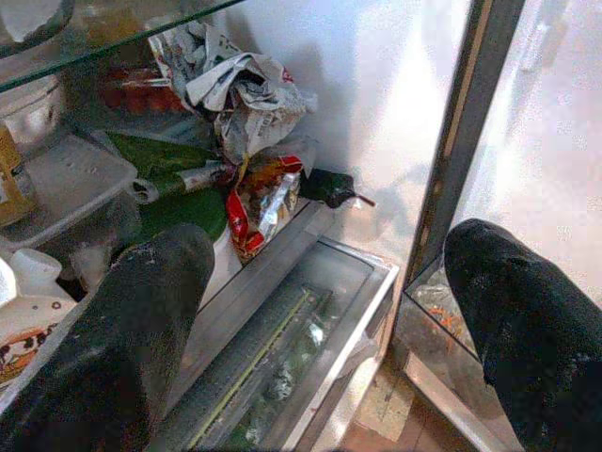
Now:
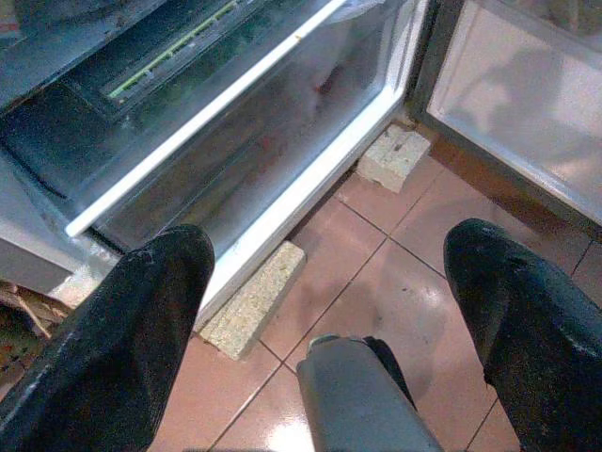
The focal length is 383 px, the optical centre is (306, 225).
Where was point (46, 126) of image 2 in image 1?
out of view
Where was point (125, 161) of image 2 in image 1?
out of view
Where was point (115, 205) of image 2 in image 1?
out of view
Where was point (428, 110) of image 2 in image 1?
[405, 371]
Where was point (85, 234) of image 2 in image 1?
out of view
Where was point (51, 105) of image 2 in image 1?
out of view
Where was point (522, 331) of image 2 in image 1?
on the gripper
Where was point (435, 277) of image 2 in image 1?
out of view
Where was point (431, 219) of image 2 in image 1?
out of view
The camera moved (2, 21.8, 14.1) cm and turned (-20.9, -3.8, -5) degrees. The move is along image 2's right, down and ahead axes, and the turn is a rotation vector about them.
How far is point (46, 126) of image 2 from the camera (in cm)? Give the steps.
Match in image 1: out of view, so can't triangulate
Depth ≈ 29.9 cm
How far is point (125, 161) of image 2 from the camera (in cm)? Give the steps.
Match in image 1: out of view, so can't triangulate
Depth ≈ 29.2 cm
